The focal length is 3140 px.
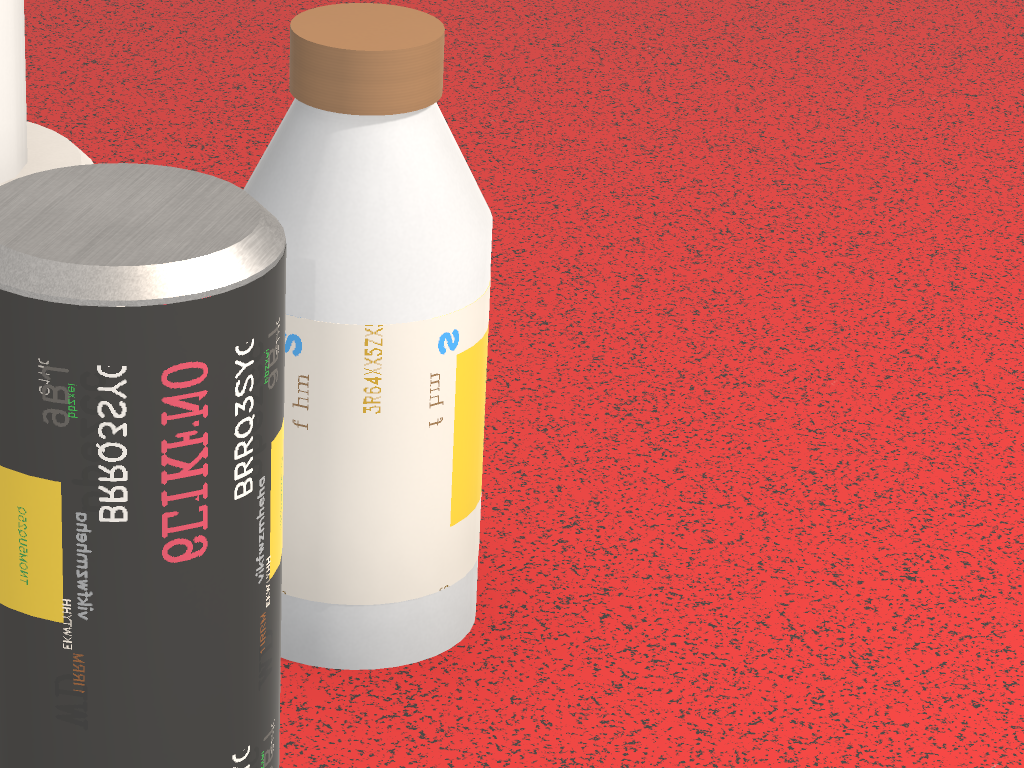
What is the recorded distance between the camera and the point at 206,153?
2.983ft

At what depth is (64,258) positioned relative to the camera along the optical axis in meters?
0.481

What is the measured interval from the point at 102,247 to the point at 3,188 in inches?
1.19

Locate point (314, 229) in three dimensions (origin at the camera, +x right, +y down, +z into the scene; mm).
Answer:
(-38, -30, 604)

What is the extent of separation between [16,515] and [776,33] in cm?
58.0

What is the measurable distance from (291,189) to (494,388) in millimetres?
170

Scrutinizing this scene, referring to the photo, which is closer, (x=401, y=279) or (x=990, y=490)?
(x=401, y=279)

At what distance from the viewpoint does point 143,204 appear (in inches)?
19.80

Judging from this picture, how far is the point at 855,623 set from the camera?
0.666 meters

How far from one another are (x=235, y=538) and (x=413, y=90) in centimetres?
13.0

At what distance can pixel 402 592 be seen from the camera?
63.4 cm

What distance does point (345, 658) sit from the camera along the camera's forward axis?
63.8 centimetres

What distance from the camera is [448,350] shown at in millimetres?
618

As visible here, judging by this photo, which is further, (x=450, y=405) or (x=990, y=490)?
(x=990, y=490)

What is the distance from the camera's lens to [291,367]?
24.19 inches

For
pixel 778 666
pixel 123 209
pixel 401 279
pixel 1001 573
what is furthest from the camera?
pixel 1001 573

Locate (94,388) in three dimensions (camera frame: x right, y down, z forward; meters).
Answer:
(-0.064, 0.001, 0.483)
